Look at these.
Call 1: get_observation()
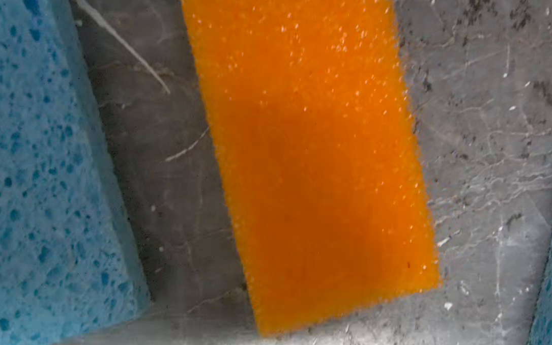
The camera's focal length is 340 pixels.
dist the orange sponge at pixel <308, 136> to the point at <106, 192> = 3 inches
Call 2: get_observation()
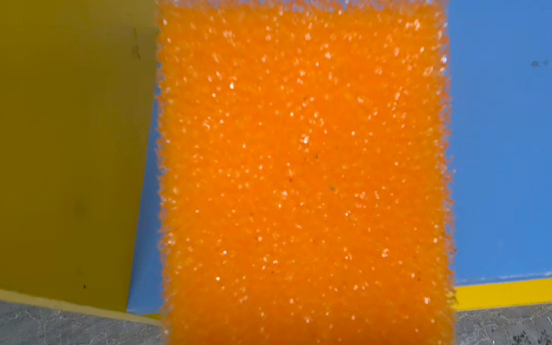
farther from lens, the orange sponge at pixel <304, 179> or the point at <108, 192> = the point at <108, 192>
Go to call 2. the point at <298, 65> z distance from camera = 3 inches
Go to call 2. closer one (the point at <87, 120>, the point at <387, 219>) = the point at <387, 219>
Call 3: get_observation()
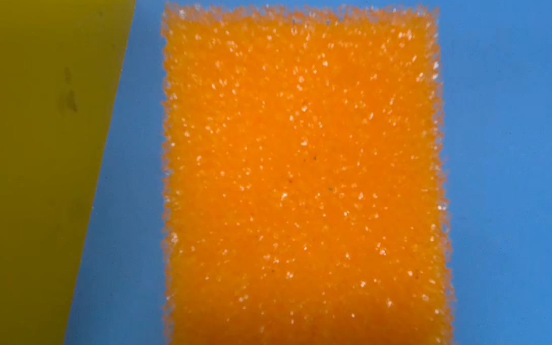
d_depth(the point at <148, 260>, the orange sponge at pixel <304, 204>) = 2 inches
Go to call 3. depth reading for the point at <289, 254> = 3 inches
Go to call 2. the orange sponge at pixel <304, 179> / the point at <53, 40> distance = 5 inches
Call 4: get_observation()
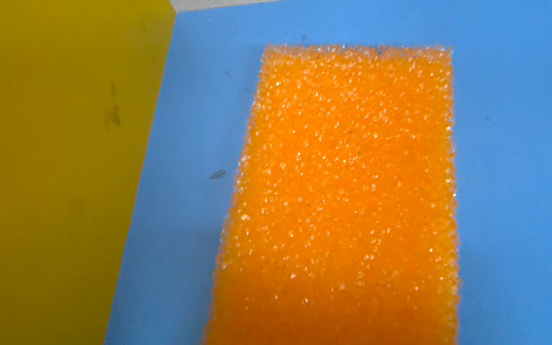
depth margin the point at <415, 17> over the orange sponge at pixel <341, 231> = 2 inches
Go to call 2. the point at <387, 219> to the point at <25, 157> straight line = 4 inches
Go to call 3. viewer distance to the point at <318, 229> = 3 inches
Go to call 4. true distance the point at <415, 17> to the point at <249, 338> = 6 inches
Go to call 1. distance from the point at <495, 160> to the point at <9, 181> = 7 inches
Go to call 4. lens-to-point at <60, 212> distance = 4 inches
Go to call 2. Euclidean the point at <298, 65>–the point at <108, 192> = 5 inches
